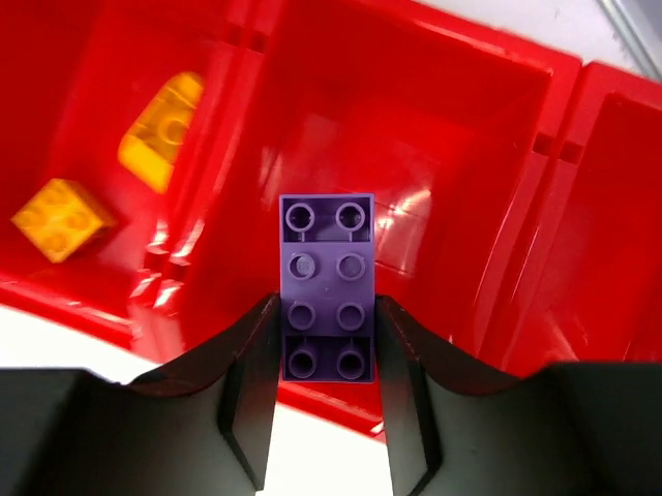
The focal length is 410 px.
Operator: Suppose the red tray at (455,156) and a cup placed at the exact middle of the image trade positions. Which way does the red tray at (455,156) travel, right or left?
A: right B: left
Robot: B
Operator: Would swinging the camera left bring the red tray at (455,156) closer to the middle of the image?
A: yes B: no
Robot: B
